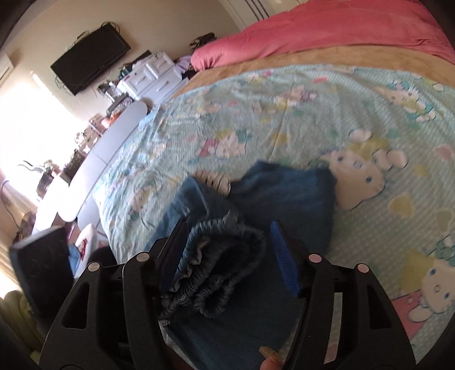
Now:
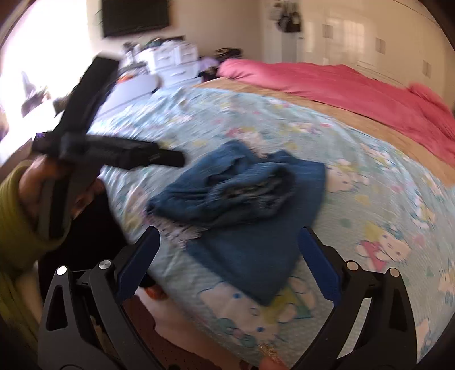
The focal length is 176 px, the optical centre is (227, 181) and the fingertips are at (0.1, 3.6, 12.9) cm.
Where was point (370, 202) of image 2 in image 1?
[413, 205]
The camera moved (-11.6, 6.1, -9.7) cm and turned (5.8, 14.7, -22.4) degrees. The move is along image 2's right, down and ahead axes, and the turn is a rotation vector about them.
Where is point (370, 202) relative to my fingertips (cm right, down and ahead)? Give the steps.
In image 1: (413, 205)
Lens distortion: too large to triangulate
Estimated depth: about 22.3 cm
Right of the camera: about 24.4 cm
Down from the camera: about 3.6 cm
Offset = (right, down, depth) - fingertips = (24.4, 3.6, 22.3) - (0.1, 3.6, 12.9) = (24.3, 0.0, 9.4) cm
Between the fingers? no
